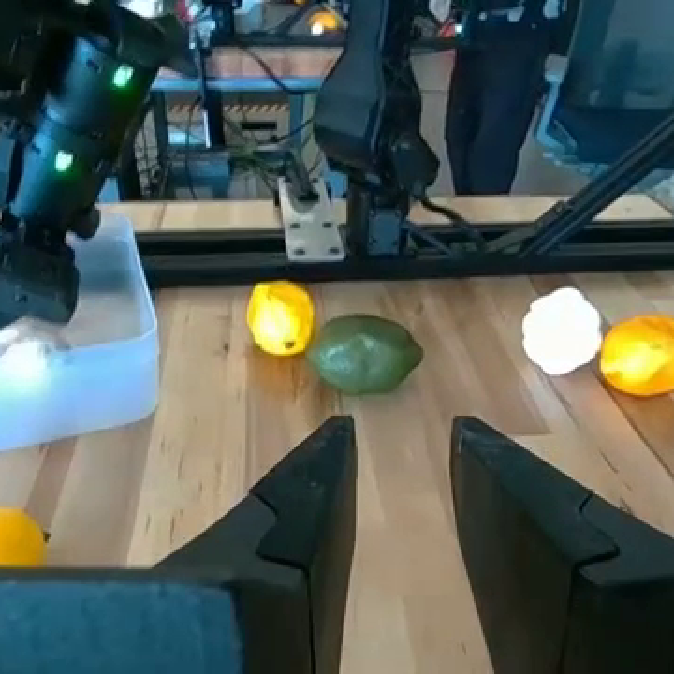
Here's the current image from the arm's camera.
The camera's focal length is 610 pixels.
Query: Give your best guess for how wide the garlic bulb seen at 560,326 is.
1: 11.6 cm
2: 5.6 cm
Result: 2: 5.6 cm
Query: open gripper how much for the green fruit seen at 364,352?
1: 2.8 cm
2: 6.1 cm
Result: 2: 6.1 cm
